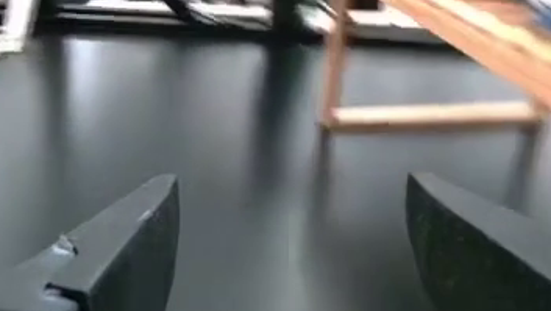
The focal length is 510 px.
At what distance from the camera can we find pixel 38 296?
60mm

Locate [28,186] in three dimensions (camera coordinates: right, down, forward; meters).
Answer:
(-0.189, 0.024, 0.378)

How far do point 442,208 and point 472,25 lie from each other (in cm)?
20.0

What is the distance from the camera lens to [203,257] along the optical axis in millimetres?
334

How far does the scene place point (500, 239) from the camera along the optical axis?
77 mm

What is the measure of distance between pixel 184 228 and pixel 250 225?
0.152 ft

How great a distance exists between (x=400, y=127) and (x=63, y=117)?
1.099ft

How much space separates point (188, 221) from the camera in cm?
36.3

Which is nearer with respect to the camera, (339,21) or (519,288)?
(519,288)

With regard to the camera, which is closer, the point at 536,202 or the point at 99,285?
the point at 99,285

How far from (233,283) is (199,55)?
1.306 ft

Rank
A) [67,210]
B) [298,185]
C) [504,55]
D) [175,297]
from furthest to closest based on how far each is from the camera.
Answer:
[298,185] → [67,210] → [175,297] → [504,55]

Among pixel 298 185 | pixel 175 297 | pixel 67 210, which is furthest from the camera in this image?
pixel 298 185

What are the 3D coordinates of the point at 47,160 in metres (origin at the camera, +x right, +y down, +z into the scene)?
(-0.189, 0.004, 0.409)

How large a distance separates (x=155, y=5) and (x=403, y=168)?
464 mm

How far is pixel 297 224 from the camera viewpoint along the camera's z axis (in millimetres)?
373

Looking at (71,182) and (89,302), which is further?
(71,182)

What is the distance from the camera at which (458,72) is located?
67.0 centimetres

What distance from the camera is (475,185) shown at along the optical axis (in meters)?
0.443

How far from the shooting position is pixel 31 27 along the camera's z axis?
0.678 meters

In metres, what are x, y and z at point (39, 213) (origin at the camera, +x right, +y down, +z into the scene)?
(-0.168, 0.041, 0.353)

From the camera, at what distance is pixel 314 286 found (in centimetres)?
32.3

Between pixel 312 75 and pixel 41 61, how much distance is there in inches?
13.06
